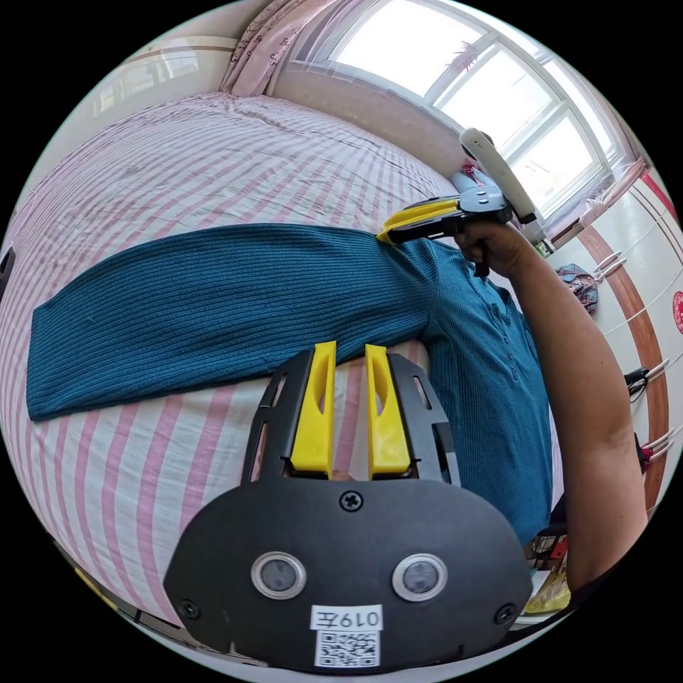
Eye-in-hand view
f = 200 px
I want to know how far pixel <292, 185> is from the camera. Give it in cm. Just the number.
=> 34.4
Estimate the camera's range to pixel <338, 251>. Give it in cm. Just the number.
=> 28.1
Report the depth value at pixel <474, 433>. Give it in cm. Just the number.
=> 26.9
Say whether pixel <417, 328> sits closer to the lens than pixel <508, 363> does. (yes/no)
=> yes
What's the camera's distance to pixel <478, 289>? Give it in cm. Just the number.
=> 47.4
